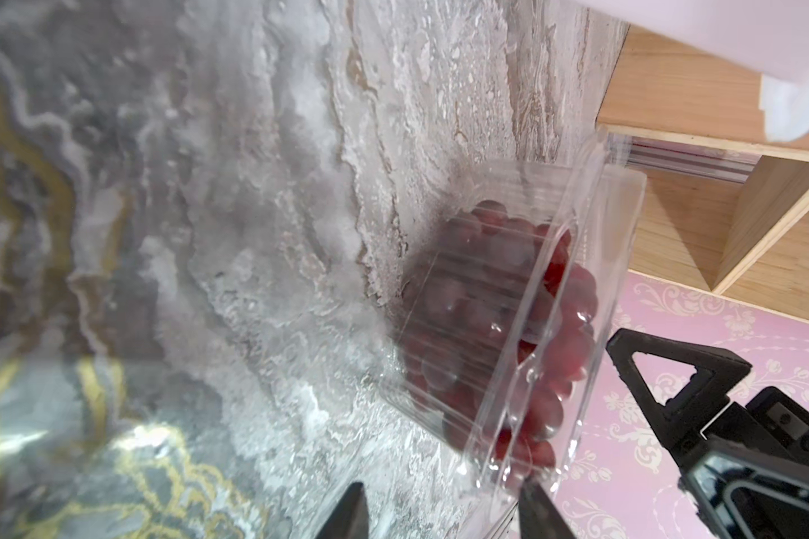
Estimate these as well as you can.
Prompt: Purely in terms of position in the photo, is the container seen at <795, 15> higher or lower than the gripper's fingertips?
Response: Higher.

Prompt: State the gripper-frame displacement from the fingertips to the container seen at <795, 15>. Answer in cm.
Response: Right by 7.1 centimetres, then up by 9.9 centimetres, then forward by 2.9 centimetres.

